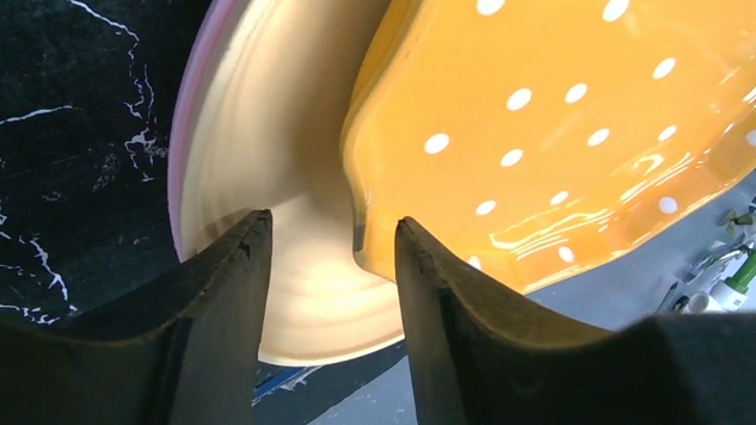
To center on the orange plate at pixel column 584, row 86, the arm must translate right.
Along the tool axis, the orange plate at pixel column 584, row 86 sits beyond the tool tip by 0.039 metres.
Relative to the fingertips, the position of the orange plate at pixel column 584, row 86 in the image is higher.
